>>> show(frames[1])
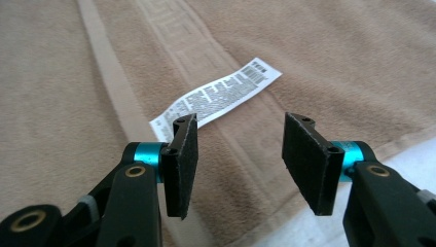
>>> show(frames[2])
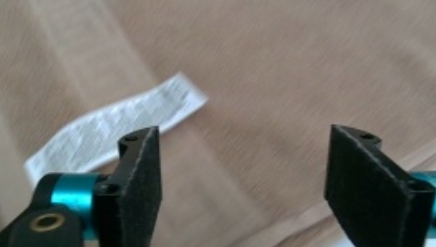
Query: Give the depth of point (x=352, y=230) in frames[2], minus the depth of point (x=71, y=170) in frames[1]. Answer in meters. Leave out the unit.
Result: -0.061
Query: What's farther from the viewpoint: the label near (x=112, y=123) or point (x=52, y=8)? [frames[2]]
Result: point (x=52, y=8)
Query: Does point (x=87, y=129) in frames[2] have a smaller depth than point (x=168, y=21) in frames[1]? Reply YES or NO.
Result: YES.
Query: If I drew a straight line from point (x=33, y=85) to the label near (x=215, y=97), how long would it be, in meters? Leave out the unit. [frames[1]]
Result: 0.162
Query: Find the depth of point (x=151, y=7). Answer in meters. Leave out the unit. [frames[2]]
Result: 0.251
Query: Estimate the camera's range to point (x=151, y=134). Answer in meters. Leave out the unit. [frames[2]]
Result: 0.107
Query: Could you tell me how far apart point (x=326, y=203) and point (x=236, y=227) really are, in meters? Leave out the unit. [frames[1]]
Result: 0.065
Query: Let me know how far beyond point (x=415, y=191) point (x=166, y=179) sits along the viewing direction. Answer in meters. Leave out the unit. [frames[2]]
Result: 0.107
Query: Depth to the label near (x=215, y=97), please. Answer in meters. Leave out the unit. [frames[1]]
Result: 0.170
